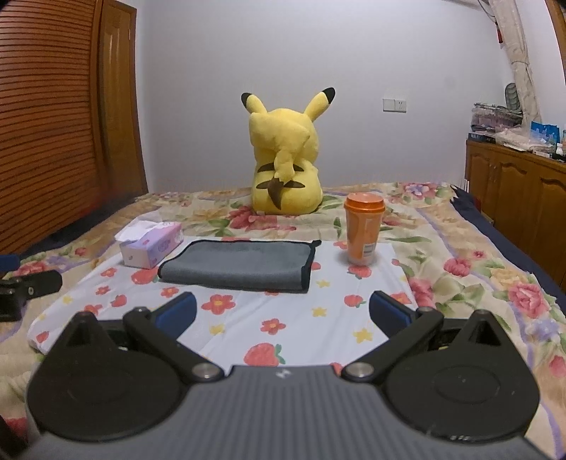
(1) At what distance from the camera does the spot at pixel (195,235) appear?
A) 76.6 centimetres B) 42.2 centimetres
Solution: A)
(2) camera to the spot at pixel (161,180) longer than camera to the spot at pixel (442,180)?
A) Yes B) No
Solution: A)
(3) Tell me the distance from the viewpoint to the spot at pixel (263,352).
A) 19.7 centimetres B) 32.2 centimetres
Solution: B)
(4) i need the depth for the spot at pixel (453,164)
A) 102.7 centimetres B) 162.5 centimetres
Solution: B)
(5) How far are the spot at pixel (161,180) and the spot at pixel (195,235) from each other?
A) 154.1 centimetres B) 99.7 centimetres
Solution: A)
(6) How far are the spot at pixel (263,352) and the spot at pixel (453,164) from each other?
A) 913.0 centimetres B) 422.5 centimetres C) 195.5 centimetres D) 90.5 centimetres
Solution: C)
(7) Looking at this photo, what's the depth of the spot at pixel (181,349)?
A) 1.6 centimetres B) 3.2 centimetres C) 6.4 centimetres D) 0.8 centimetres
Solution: C)
